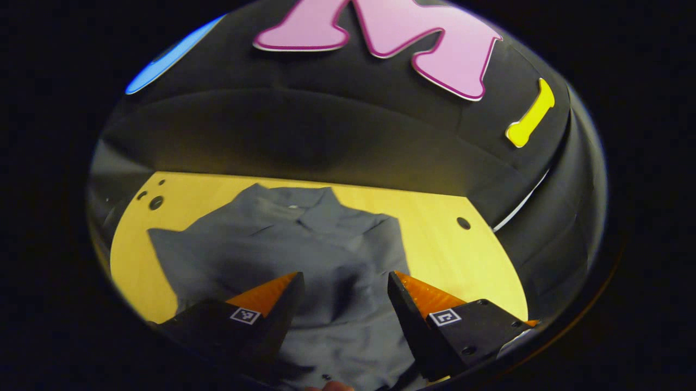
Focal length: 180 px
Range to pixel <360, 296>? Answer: 209 millimetres
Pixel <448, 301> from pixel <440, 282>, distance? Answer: 238 millimetres
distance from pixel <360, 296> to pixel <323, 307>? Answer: 54 millimetres
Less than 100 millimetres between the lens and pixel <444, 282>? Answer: no
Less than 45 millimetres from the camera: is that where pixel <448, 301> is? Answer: no
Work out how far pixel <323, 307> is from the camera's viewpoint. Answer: 191 millimetres
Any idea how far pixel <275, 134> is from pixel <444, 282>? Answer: 433 millimetres
